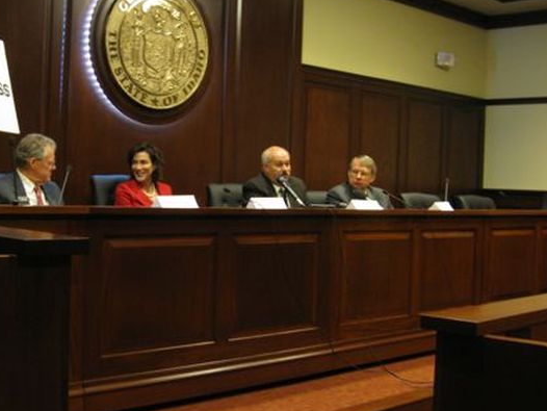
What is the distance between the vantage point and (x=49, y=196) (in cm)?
411

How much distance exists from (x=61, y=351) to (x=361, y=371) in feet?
9.04

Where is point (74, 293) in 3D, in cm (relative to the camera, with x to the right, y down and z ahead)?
(-76, 34, 290)

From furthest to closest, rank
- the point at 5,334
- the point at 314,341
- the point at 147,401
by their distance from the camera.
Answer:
the point at 314,341
the point at 147,401
the point at 5,334

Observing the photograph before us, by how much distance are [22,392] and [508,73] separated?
816 centimetres

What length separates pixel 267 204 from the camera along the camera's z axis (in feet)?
13.0

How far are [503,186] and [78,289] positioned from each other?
6721 mm

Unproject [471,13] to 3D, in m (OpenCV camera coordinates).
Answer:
(2.22, -2.16, 8.52)

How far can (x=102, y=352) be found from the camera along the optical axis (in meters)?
3.00

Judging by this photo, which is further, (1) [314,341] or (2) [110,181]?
(2) [110,181]

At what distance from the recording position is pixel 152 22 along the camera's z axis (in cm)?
538

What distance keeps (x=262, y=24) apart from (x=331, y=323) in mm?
3105

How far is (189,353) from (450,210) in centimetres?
214

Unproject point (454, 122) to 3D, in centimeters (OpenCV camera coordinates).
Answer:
(201, -92, 843)

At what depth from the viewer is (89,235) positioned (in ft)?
9.74

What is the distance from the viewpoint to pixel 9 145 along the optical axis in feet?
15.2

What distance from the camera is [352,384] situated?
147 inches

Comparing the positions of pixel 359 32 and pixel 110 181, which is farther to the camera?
pixel 359 32

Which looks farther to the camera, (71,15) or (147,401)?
(71,15)

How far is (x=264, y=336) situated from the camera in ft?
11.7

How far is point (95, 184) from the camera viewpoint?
488 cm

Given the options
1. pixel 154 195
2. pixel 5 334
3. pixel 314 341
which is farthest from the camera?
pixel 154 195

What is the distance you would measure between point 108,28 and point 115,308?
8.73 ft
